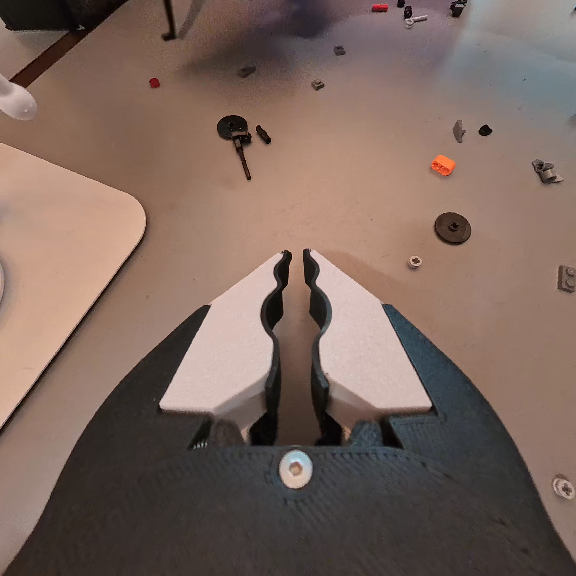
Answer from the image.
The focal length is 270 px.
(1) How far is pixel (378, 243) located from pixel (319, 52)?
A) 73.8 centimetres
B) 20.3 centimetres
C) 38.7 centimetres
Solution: B
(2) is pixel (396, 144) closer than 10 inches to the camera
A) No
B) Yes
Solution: B
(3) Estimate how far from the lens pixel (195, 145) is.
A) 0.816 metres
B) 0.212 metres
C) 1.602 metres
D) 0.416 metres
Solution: B
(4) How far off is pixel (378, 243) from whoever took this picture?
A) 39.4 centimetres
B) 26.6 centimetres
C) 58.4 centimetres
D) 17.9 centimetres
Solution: D
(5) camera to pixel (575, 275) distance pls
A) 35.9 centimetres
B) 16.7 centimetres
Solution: B
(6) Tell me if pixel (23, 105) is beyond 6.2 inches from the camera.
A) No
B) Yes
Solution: A
